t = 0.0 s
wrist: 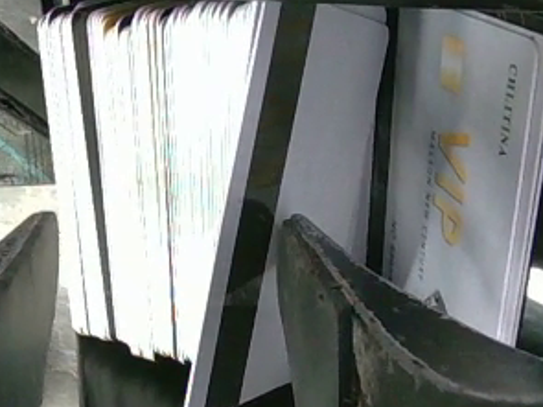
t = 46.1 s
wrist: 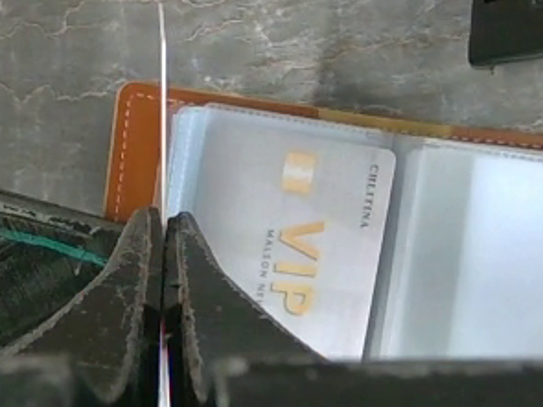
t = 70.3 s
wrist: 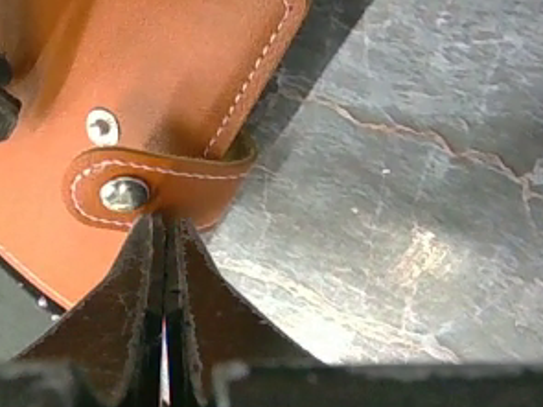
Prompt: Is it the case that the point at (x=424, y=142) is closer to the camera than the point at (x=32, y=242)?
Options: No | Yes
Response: Yes

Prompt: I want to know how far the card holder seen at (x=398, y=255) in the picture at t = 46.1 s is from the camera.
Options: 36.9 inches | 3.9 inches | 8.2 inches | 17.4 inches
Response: 8.2 inches

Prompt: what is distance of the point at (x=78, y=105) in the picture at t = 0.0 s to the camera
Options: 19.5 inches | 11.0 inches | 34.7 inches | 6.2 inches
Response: 6.2 inches

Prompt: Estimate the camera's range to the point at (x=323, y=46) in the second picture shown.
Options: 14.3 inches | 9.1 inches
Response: 9.1 inches

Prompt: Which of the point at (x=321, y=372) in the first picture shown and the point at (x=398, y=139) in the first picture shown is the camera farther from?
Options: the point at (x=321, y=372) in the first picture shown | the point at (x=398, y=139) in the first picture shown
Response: the point at (x=398, y=139) in the first picture shown

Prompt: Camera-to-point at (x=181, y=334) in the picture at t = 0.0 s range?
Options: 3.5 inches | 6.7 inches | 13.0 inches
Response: 6.7 inches

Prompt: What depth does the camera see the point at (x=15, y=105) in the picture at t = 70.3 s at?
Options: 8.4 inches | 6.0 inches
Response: 6.0 inches

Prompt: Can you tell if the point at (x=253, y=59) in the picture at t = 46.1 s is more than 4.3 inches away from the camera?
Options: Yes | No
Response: Yes

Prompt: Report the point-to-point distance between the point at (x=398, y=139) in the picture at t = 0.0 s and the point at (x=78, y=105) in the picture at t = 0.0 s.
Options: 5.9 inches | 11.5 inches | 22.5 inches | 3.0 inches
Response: 3.0 inches

